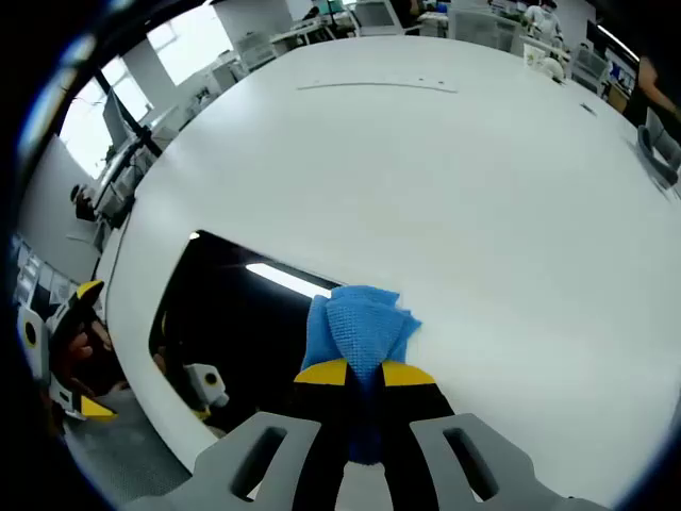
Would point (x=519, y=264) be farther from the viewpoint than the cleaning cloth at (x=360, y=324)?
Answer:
yes
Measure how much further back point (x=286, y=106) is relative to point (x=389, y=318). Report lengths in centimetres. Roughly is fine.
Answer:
roughly 19 cm
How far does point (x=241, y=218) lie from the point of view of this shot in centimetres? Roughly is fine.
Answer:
roughly 20 cm
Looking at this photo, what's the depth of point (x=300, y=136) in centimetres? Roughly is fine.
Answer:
roughly 24 cm
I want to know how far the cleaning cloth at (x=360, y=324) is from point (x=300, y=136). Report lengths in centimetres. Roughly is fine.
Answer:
roughly 24 cm
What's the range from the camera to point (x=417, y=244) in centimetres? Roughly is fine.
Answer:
roughly 15 cm
